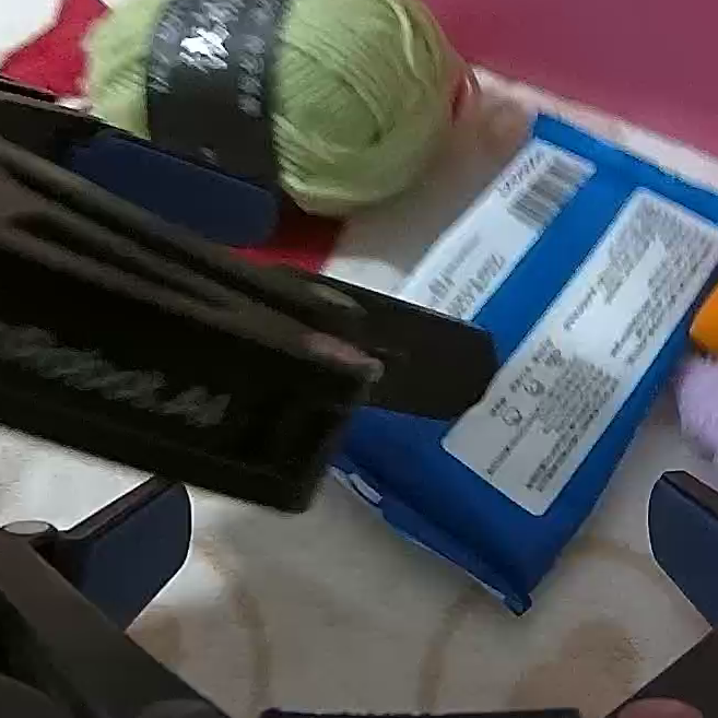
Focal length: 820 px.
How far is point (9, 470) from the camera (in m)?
0.220
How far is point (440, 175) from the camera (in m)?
0.260
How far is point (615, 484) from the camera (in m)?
0.192
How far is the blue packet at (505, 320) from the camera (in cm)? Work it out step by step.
Real size ≈ 7.0 cm
Edges: (420, 262), (645, 415)
Size in the image = sqrt((645 - 420)^2 + (415 - 262)^2) = 272 px
Depth = focal length * real size / size in the image = 820 * 7.0 / 272 = 21.1 cm
